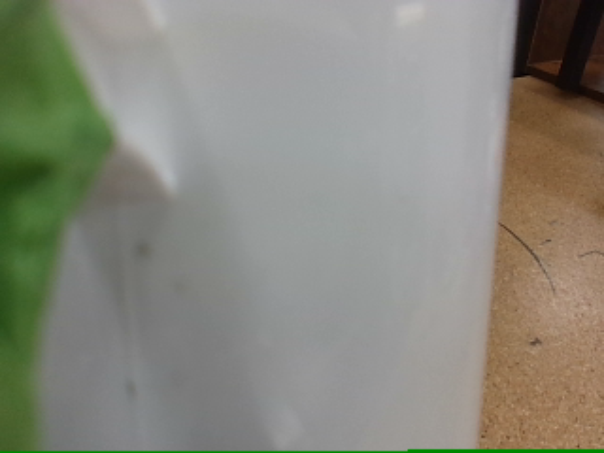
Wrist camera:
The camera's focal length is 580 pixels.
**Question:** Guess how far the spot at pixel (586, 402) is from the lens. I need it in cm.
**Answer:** Approximately 29.6 centimeters.

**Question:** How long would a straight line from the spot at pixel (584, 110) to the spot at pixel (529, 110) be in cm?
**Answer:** Approximately 6.7 centimeters.

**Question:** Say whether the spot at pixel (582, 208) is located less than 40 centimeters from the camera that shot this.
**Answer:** No.

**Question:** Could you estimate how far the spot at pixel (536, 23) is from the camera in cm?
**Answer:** Approximately 76.8 centimeters.

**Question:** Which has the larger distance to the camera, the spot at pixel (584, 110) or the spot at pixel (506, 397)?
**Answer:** The spot at pixel (584, 110).

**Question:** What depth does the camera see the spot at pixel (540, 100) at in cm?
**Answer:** Approximately 69.9 centimeters.

